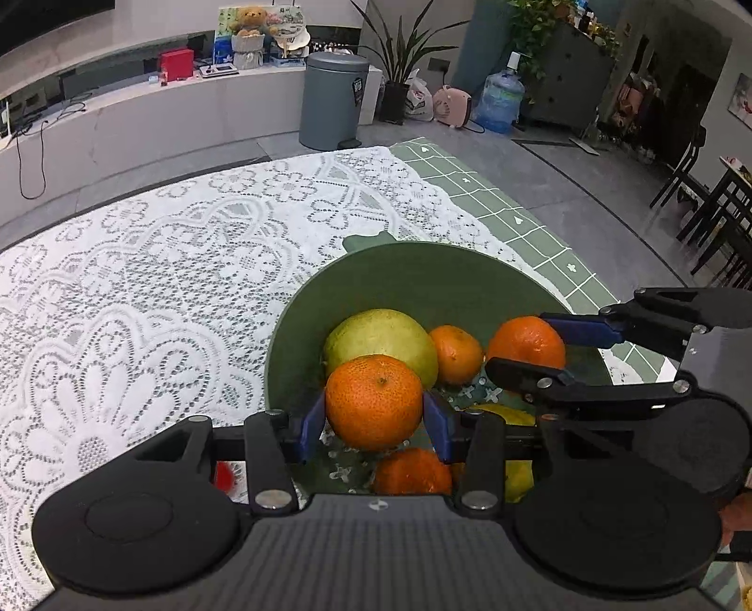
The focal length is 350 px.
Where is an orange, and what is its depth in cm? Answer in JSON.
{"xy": [372, 395], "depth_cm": 14.1}
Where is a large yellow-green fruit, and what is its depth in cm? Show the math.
Position in the image: (374, 332)
Opposite edges: (326, 340), (435, 351)
Size in the image = sqrt((435 - 326)^2 + (351 - 340)^2) = 110 px
Real size ≈ 6.5 cm
Distance from the camera = focal length * real size / size in the image = 350 * 6.5 / 110 = 20.7 cm
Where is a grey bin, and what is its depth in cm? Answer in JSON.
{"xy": [335, 79], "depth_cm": 109.6}
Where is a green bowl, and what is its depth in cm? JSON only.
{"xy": [434, 283], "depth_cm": 23.6}
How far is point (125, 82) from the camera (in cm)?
95.5
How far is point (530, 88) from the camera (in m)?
1.904
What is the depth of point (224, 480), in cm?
16.7
